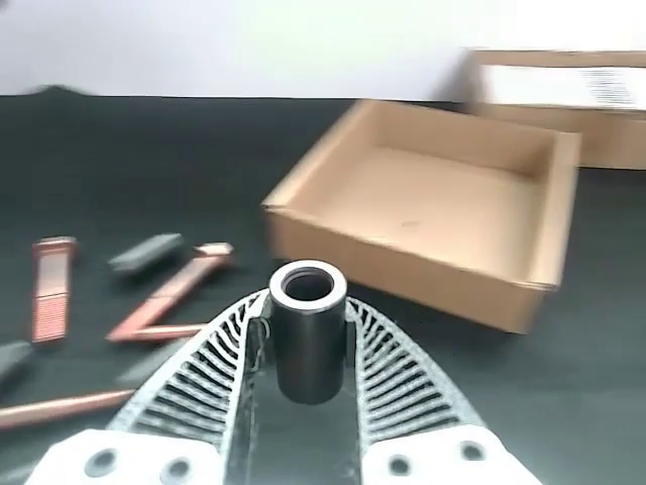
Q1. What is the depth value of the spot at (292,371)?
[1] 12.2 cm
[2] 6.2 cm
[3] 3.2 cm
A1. 1

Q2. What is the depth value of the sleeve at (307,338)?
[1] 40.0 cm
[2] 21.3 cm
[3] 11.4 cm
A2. 3

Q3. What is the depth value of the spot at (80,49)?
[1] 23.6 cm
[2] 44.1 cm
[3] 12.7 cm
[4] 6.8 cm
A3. 2

